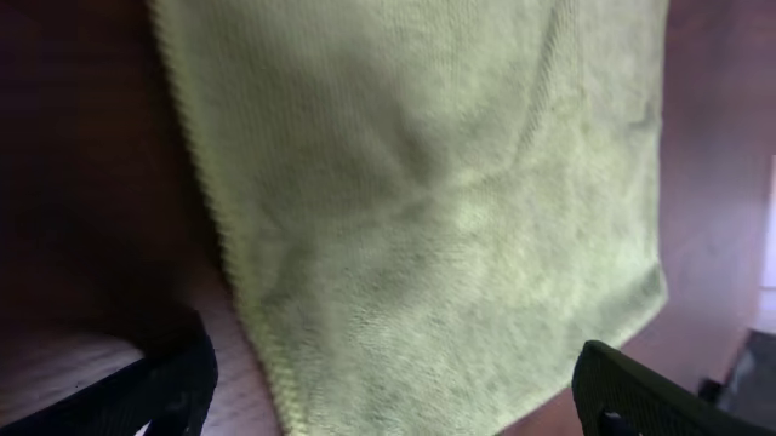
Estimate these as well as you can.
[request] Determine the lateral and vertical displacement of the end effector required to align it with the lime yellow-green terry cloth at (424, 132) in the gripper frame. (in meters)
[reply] To center the lime yellow-green terry cloth at (424, 132) on the tool axis, the gripper moves 0.012 m to the right and 0.039 m up.
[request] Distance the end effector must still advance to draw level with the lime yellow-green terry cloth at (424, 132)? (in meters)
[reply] Moving straight along its axis, the tool tip reaches the level of the lime yellow-green terry cloth after 0.062 m.
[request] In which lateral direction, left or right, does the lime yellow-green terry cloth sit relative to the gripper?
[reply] With respect to the fingers, the lime yellow-green terry cloth is located on the right.
